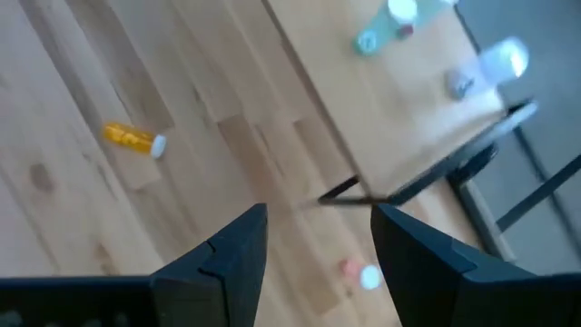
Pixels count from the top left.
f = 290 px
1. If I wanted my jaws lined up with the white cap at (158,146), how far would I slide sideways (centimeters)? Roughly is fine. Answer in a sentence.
The left-right offset of the white cap at (158,146) with respect to the end effector is 18 centimeters to the left.
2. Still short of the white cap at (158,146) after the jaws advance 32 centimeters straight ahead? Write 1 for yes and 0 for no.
0
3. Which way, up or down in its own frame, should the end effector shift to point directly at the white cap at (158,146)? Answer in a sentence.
For pointing at the white cap at (158,146), the required vertical shift in the tool frame is down.
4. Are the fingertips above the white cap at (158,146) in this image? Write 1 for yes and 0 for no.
0.
